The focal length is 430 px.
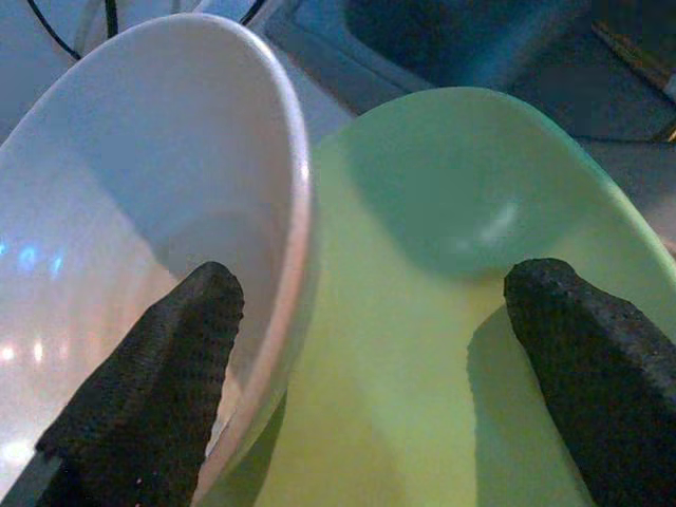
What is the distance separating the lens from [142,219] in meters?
0.170

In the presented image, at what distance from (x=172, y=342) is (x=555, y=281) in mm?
70

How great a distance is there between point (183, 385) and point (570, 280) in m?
0.072

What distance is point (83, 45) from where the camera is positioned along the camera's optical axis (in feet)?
1.149

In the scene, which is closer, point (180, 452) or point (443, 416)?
point (180, 452)

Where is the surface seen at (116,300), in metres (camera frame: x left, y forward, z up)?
(0.089, 0.170, -0.018)

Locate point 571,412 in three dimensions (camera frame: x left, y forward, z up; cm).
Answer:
(-4.2, 7.7, -2.9)

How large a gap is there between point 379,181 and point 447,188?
2.8cm

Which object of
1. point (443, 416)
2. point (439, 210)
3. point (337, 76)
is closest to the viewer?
point (443, 416)

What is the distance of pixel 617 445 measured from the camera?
66mm

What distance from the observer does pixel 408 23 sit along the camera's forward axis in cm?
32.5

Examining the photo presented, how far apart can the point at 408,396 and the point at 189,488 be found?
0.058 meters

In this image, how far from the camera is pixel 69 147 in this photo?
0.159 m

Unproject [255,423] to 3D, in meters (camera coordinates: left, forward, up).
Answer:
(0.015, 0.074, -0.029)

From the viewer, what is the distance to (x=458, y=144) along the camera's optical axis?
0.419 ft

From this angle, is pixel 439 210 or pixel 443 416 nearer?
pixel 443 416

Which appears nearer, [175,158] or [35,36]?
[175,158]

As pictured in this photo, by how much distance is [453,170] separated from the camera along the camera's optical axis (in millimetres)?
128

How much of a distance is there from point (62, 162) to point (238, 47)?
0.321ft

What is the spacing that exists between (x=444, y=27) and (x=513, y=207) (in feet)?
0.981

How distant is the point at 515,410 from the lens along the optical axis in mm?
94

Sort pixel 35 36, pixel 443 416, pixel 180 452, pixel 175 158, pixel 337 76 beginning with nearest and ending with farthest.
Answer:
pixel 180 452 < pixel 443 416 < pixel 175 158 < pixel 337 76 < pixel 35 36

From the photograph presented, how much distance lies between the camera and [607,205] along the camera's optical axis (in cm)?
9.5
